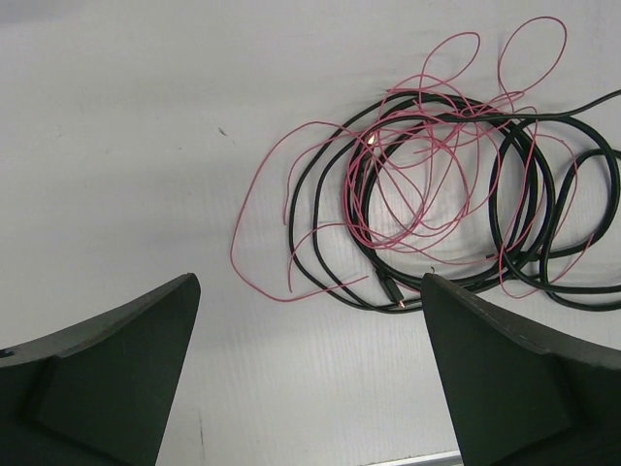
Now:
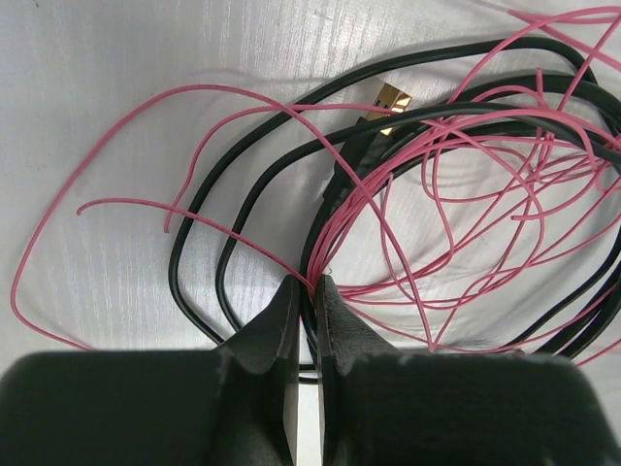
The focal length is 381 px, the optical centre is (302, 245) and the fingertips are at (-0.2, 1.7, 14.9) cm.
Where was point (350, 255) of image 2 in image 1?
[375, 214]
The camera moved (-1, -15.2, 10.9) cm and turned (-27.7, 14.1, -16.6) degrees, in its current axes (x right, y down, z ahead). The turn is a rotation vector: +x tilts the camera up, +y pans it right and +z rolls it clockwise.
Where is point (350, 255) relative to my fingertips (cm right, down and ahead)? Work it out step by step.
Same point in image 1: (375, 214)
Lens distortion: small
Corrected for the turn = (375, 214) rotated by (27.7, -14.1, 16.6) degrees = (320, 22)
Disparity in y = 22 − 255 = -233 px
Pixels from centre = 22 − 245 = -223 px
Depth = (focal length × move down − pixels from centre × move ahead) ÷ disparity = (381 × (-15.2) − (-223) × 10.9) ÷ (-233) = (-5791.2 − (-2430.7)) ÷ (-233) = -3360.5 ÷ (-233) = 14.4 cm
Right of the camera = (x − centre x) × depth ÷ focal length = (350 − 302) × 14.4 ÷ 381 = 1.8 cm
Down from the camera = (y − centre y) × depth ÷ focal length = (255 − 245) × 14.4 ÷ 381 = 0.4 cm
Offset = (right, down, depth) − fingertips = (1.8, 0.4, 14.4) − (-0.2, 1.7, 14.9) = (2.0, -1.3, -0.5) cm
Would the fingertips close on that exact spot? maybe
